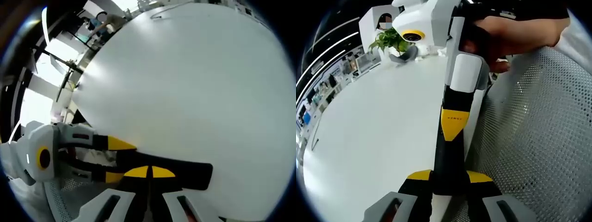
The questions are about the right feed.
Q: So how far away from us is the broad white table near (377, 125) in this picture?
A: 19.6 cm.
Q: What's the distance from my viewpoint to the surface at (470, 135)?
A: 15.4 cm.
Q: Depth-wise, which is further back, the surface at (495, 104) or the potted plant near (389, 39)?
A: The potted plant near (389, 39).
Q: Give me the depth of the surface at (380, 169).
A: 12.5 cm.
